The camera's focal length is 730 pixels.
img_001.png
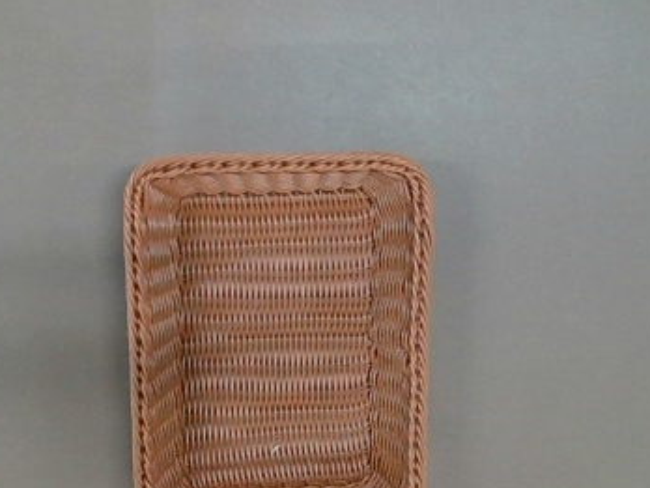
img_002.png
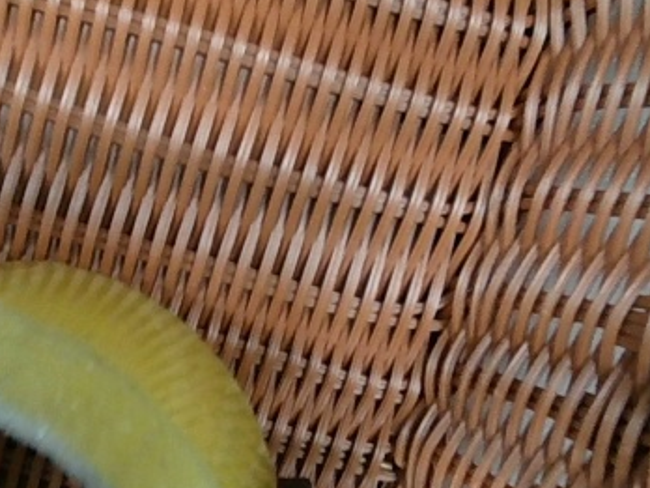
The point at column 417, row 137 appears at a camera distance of 18.4cm.
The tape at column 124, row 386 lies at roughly 10.4cm from the camera.
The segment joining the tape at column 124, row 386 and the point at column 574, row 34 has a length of 13.6cm.
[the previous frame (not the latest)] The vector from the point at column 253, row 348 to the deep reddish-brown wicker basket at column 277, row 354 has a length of 2.2cm.
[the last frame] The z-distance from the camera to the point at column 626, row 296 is 14.5cm.
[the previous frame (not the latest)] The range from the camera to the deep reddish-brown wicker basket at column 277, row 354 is 64.5cm.
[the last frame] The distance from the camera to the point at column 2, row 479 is 18.1cm.
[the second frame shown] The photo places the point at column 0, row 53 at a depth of 16.5cm.
